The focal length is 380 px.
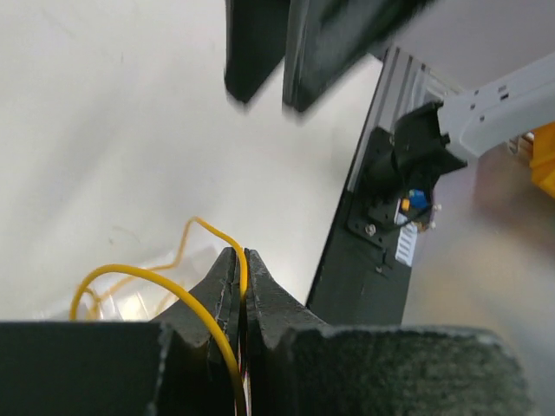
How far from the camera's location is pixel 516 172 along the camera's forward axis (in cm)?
74.4

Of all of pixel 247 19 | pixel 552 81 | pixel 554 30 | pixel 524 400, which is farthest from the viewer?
pixel 554 30

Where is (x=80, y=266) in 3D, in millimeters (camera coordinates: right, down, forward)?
(-204, 61, 366)

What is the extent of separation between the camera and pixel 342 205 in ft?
1.753

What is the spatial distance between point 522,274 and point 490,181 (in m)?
0.170

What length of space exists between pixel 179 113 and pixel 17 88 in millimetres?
187

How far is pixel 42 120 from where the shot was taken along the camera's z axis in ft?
1.318

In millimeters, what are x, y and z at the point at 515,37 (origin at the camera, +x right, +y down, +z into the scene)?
(401, -288, 655)

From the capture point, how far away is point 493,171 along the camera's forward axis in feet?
2.347

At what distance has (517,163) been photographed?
2.483 feet

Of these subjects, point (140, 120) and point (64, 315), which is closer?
point (64, 315)

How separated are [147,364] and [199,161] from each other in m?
0.452

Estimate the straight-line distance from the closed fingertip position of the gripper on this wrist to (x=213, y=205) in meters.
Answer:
0.312

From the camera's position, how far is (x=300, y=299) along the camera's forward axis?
0.455 meters

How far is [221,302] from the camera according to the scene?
87 mm

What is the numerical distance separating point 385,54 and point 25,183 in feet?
2.102

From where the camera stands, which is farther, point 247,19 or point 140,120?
point 140,120

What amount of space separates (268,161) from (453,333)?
1.587 feet

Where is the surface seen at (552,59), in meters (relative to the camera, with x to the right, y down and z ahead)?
(0.247, -0.134, 0.351)

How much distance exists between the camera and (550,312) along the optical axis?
2.083 ft

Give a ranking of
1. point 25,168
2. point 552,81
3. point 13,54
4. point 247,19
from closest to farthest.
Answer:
point 247,19 < point 552,81 < point 25,168 < point 13,54

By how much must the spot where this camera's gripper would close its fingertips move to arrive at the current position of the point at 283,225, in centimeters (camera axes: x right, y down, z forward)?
(2.0, 0.3, 33.4)

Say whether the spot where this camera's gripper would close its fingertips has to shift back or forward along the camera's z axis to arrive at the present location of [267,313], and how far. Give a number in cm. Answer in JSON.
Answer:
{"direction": "back", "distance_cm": 6.7}

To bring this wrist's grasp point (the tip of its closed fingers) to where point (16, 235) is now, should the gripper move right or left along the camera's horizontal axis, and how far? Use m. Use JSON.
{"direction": "left", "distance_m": 0.251}

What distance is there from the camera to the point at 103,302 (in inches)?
14.19

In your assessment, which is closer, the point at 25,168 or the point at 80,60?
the point at 25,168

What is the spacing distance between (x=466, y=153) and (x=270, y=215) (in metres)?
0.237
